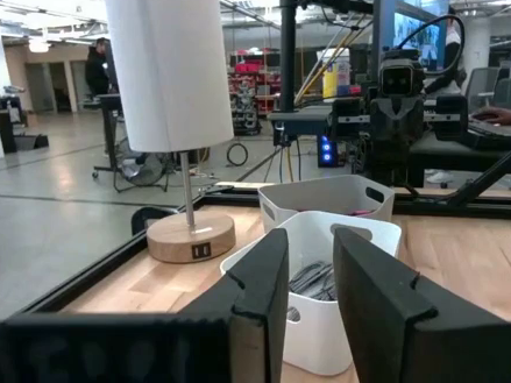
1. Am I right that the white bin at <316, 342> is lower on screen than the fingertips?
Yes.
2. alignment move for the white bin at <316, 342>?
Move 2.3cm to the right and 18.8cm down to align with the white bin at <316, 342>.
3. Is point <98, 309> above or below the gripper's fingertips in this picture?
In the picture, point <98, 309> is below the gripper's fingertips.
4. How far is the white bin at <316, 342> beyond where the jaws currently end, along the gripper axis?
15.8cm.
